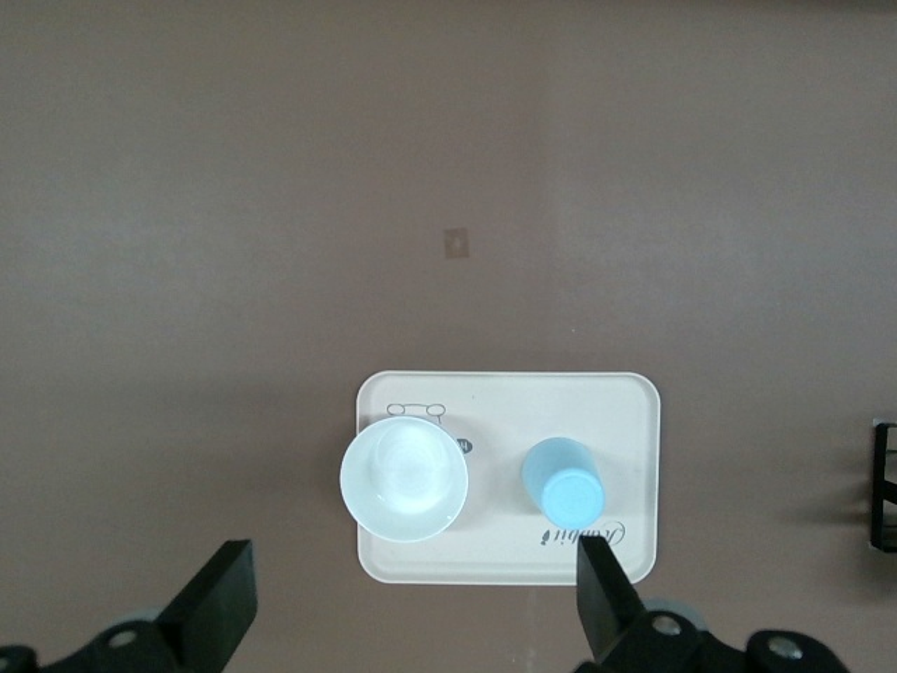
| estimated width of the light blue cup | 2.4 inches. |
| the light blue cup or the white tray in front | The light blue cup. |
| the light blue cup @ (558, 473) / the white tray @ (499, 543) distance | 5.5 inches. |
